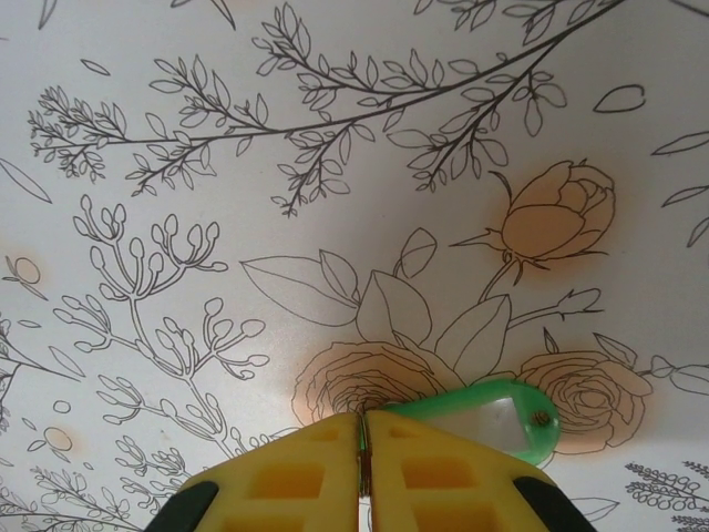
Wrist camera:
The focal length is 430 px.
The surface at (177,481) lies at roughly 122 millimeters from the camera.
The straight-line distance between the surface at (83,272) and the small green-headed key located at (504,419) is 99 millimeters.
As far as I can tell, the small green-headed key located at (504,419) is 89 millimeters from the camera.
The vector from the surface at (559,270) to the surface at (348,111) has a length of 47 millimeters.
The surface at (456,123) appears at a camera distance of 72 millimeters.
From the viewpoint of this photo, the surface at (348,111) is 74 millimeters away.
